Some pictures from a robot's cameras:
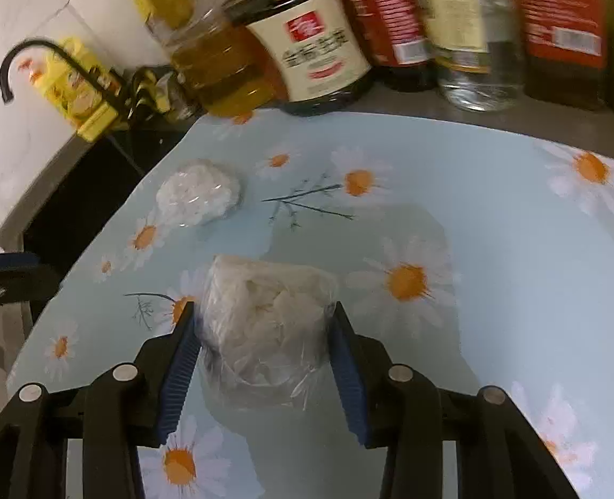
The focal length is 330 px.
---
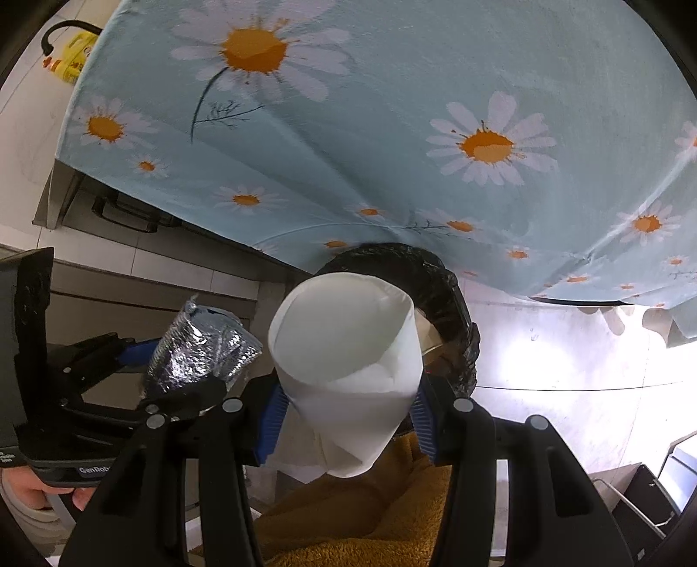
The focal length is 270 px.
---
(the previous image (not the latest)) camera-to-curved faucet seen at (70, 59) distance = 423 millimeters
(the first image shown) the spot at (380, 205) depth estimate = 183 millimeters
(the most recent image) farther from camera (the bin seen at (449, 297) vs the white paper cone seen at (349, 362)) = the bin
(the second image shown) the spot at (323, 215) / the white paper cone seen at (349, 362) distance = 178 millimeters
